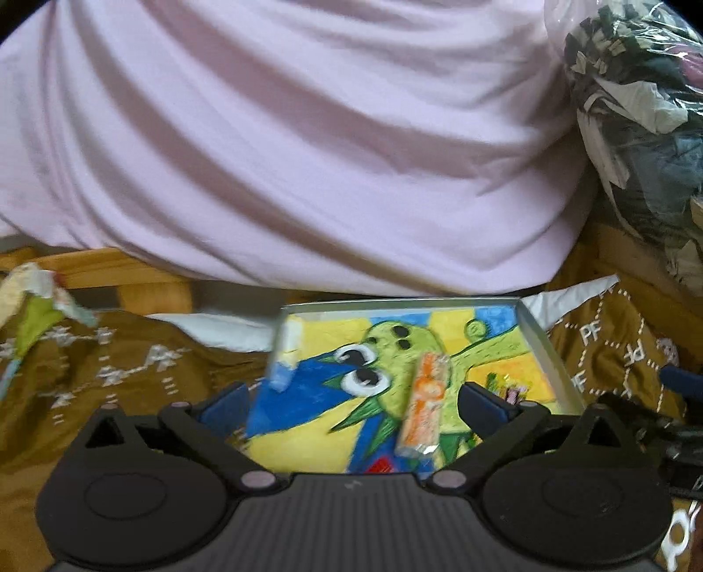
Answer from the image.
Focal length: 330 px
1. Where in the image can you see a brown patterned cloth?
(x=110, y=364)
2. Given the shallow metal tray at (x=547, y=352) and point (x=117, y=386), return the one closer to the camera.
point (x=117, y=386)
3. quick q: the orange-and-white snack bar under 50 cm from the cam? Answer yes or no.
Yes
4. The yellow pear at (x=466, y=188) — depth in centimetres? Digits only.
Yellow pear not found
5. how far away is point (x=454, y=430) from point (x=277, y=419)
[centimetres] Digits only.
19.3
